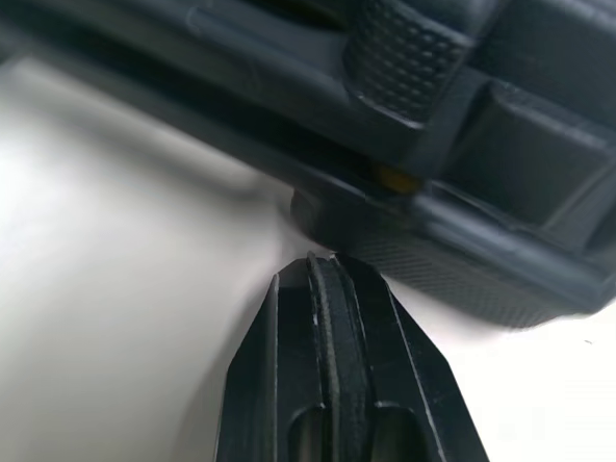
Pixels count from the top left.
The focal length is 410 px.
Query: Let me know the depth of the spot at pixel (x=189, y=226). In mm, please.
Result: About 97 mm.
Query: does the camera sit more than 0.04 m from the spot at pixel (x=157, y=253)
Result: Yes.
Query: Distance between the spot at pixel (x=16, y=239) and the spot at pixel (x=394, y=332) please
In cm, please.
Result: About 8.2 cm.
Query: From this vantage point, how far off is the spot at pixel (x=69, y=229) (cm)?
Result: About 9.1 cm.
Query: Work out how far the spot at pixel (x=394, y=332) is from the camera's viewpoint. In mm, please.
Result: About 64 mm.
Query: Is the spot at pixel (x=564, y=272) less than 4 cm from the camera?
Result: No.
